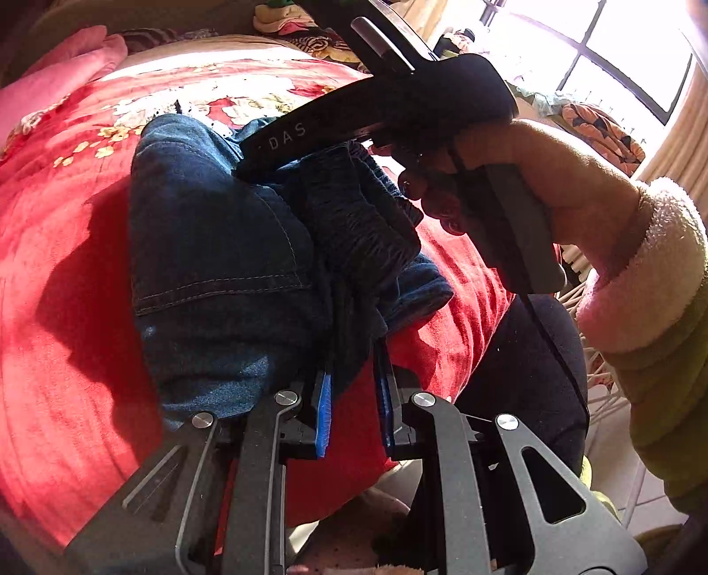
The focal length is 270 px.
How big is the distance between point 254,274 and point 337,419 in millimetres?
83

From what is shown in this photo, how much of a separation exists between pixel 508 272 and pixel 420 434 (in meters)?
0.096

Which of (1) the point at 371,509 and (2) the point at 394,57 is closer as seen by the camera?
(2) the point at 394,57

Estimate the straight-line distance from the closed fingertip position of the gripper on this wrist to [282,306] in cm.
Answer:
4.2

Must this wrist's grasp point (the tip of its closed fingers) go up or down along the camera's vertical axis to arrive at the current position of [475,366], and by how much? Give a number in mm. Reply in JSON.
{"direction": "down", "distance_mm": 32}

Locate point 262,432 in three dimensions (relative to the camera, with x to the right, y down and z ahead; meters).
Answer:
(-0.024, 0.041, 0.063)

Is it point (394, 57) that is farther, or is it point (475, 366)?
point (475, 366)

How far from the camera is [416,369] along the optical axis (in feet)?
0.500

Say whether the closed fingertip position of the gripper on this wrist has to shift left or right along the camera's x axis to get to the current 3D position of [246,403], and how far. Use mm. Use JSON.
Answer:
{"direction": "left", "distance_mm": 42}

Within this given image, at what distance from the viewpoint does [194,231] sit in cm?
10.5

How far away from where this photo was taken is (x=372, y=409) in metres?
0.136

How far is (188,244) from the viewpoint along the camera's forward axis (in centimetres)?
10.3

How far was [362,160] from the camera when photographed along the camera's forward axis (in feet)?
0.438

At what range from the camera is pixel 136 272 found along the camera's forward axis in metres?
0.096

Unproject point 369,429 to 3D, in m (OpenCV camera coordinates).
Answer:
(0.009, 0.080, 0.133)

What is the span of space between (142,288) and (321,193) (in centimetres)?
9.7

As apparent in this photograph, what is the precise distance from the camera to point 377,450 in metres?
0.134

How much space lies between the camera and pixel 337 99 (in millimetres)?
90

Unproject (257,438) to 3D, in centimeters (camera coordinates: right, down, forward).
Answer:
(-2.5, 4.1, 6.0)

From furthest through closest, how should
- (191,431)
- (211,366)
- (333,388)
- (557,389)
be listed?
(557,389), (333,388), (211,366), (191,431)

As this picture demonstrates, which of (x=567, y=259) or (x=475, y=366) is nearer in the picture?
(x=475, y=366)

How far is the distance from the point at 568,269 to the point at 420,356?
1.443 meters

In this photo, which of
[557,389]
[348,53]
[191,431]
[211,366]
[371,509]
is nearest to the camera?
[191,431]

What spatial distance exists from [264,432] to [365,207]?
4.18 inches

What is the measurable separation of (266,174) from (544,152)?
130 mm

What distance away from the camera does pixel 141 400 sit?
0.087 meters

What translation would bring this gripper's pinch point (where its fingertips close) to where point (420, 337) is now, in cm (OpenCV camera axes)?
(4.0, -0.3, 2.4)
